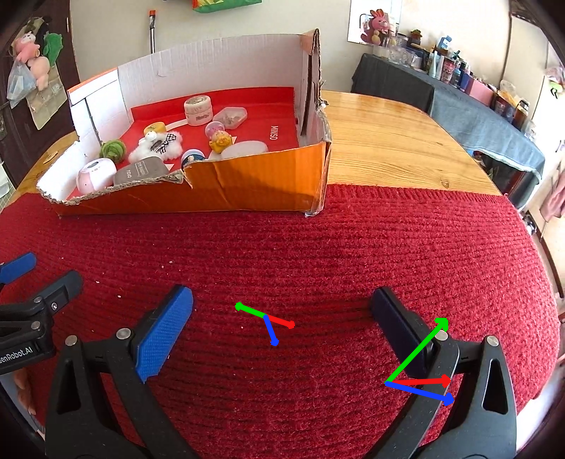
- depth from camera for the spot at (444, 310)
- Depth: 10.0 cm.
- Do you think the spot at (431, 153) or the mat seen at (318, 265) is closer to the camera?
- Pretty sure it's the mat seen at (318, 265).
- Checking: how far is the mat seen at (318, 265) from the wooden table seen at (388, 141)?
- ~20.5 cm
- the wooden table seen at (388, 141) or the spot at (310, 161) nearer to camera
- The spot at (310, 161) is nearer.
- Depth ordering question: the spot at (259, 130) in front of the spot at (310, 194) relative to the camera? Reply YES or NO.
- NO.
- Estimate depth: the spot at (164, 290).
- It's roughly 11.0 cm from the lens.
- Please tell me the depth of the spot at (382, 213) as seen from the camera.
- Maybe 14.6 cm.
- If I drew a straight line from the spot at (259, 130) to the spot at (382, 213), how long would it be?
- Approximately 15.3 cm.
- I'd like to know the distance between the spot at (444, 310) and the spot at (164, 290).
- My estimate is 17.0 cm.
